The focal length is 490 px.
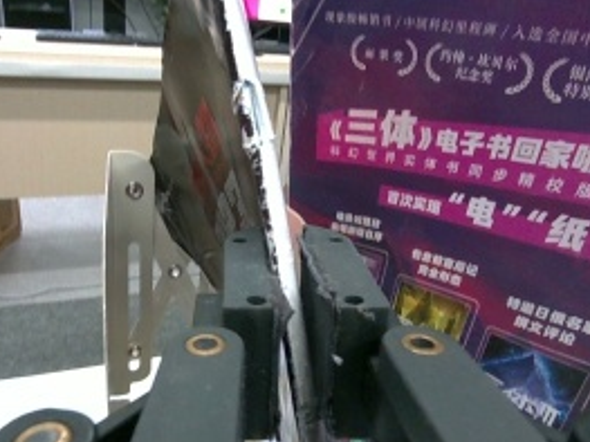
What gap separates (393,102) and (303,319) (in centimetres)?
15.5

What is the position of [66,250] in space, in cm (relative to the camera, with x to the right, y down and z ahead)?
(-86.6, 11.0, 175.7)

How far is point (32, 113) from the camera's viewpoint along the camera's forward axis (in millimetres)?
1253

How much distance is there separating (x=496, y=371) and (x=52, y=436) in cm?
19.6

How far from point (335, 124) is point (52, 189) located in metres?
1.341

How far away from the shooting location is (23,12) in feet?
12.860

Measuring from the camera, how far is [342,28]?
0.225 meters

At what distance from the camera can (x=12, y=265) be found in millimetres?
1595

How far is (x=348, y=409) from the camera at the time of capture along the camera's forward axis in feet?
0.269

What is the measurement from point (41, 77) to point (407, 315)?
1.293m

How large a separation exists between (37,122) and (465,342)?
1.347m

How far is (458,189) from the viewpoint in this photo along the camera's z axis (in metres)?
0.212

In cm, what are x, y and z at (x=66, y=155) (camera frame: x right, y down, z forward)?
(-65.9, -18.8, 134.2)

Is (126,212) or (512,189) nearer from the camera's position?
(512,189)

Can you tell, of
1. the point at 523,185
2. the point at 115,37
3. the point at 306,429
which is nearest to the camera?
the point at 306,429

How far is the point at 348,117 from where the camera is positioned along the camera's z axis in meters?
0.240

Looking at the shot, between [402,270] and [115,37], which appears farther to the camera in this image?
[115,37]

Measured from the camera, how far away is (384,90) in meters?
0.223

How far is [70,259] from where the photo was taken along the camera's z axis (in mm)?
1698

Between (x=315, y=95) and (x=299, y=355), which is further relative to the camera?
(x=315, y=95)

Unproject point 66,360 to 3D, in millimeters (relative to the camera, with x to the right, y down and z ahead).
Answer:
(-615, 374, 1240)

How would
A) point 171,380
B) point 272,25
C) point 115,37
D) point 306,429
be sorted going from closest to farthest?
point 171,380, point 306,429, point 115,37, point 272,25

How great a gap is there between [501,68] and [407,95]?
0.040 m
